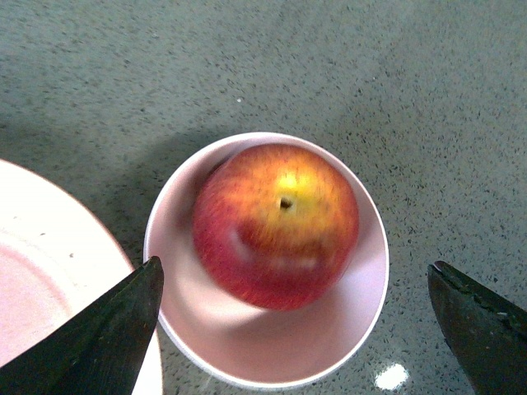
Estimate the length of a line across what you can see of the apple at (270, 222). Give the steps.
Physical span ≈ 7.5 cm
Opposite edges: (202, 188), (348, 261)
Span in pixels = sqrt((348 - 202)^2 + (261 - 188)^2) = 163 px
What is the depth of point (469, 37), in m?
0.305
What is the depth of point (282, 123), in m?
0.225
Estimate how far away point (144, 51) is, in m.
0.215
